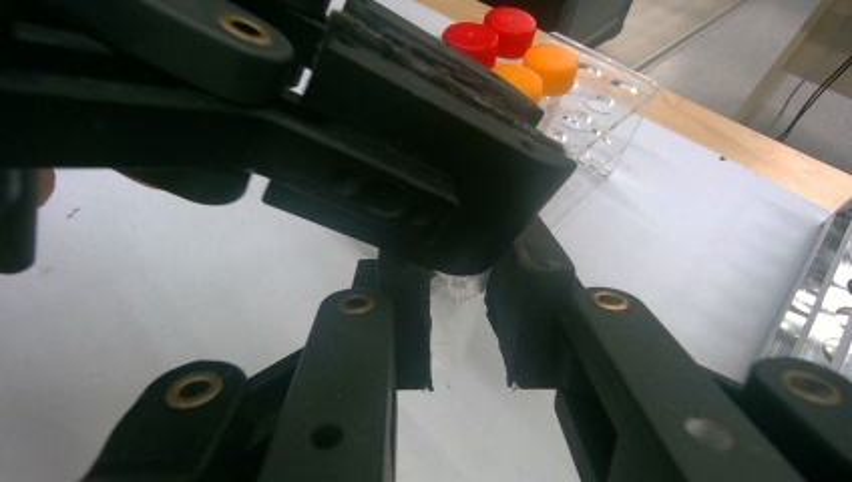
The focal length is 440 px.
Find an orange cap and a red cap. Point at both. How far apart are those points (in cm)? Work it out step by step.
Orange cap: pixel (551, 59), depth ~ 16.2 cm
Red cap: pixel (469, 35), depth ~ 15.5 cm
Difference across the image ~ 3.2 cm
Depth difference = 16.2 - 15.5 = 0.7 cm
Distance = sqrt(difference across the image**2 + depth difference**2) = sqrt(3.2**2 + 0.7**2) = 3.3 cm
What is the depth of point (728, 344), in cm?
23.2
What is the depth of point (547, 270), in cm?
7.6
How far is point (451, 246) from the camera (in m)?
0.08
